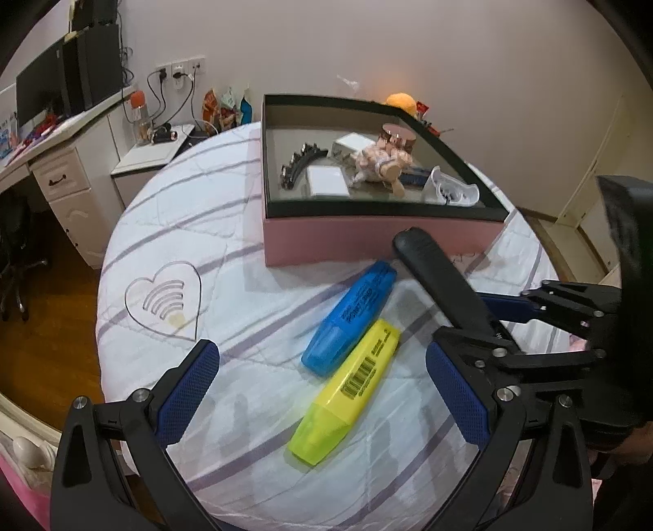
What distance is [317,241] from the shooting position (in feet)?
0.592

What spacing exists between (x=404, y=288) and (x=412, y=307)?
0.018 metres

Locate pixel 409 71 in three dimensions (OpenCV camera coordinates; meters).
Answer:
(0.432, -0.962, 0.891)

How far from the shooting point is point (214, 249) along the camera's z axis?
191mm

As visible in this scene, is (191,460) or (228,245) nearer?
(191,460)

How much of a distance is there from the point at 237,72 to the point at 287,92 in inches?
10.18

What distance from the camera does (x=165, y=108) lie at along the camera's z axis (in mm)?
855

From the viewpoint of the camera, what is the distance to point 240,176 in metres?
0.258

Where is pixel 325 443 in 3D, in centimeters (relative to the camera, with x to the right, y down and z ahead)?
(0.3, 9.1, 10.9)

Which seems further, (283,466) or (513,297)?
(513,297)

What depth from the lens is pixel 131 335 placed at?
13.5 centimetres

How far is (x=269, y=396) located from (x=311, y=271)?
9.8 cm

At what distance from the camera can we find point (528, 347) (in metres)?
0.167

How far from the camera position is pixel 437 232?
19.8cm

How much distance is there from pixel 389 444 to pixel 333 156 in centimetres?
30.7

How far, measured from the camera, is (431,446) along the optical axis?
0.119 metres

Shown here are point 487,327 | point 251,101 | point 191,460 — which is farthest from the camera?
point 251,101

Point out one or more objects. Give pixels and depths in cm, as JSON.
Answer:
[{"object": "yellow highlighter", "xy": [347, 388], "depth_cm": 12.9}, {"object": "blue highlighter", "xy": [349, 319], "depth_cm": 15.9}, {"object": "striped bedcover", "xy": [212, 228], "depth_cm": 20.4}]
